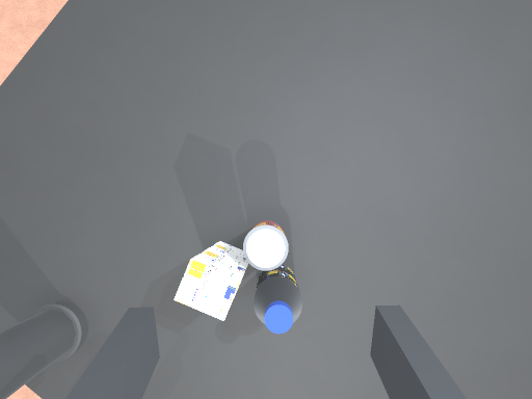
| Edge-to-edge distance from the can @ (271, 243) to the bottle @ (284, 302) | 0.6 inches |
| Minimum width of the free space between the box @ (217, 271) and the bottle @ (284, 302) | 0.9 inches |
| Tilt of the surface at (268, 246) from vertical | 90 degrees |
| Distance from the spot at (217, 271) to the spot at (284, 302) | 3.2 inches |
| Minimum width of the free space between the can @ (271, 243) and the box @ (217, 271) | 0.4 inches |
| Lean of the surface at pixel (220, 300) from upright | 90 degrees |
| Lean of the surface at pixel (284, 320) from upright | 90 degrees |
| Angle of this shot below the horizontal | 88 degrees |
